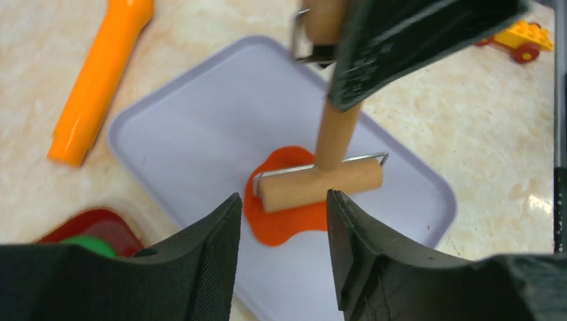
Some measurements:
Operator: Which side edge, left or right, could the orange cylinder at (103, 86) reach only after the longer sideways trip?
Robot: right
Operator: Suppose the orange cylinder at (103, 86) and the wooden handle at (337, 126) trade spots. Would the orange cylinder at (103, 86) then be the one farther left in the image?
Robot: no
Operator: Relative to the wooden handle at (337, 126), does the orange cylinder at (103, 86) belong to the foreground or the background of the shot?
Robot: the background
